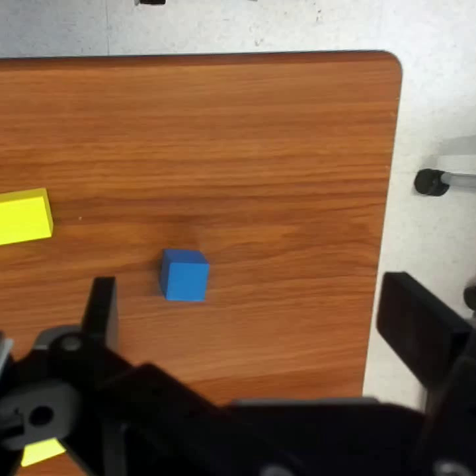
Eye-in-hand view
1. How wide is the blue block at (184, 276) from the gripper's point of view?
~0.033 metres
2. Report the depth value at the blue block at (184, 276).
~0.339 metres
